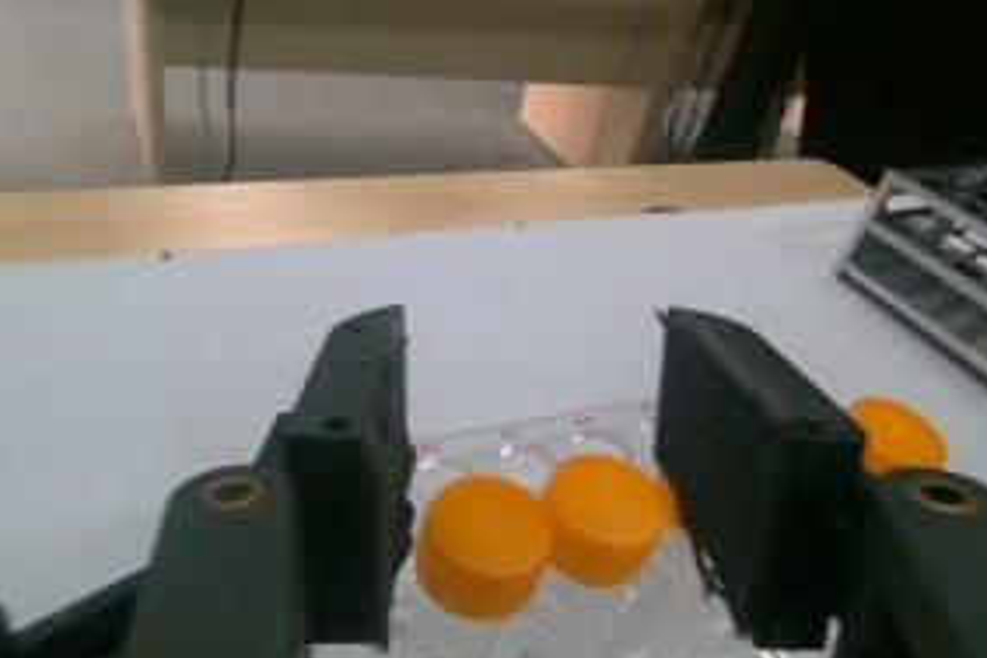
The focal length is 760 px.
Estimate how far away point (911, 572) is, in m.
0.06
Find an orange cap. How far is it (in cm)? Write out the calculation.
Position in the image: (481, 551)
Edges: (460, 615), (504, 482)
Apparent size = sqrt((504 - 460)**2 + (615 - 482)**2) = 140 px
True size ~ 2.2 cm
Depth = focal length * true size / apparent size = 760 * 2.2 / 140 = 11.9 cm
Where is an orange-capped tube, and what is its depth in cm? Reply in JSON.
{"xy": [904, 439], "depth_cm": 15.6}
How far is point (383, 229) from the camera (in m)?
0.46
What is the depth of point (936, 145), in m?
1.20
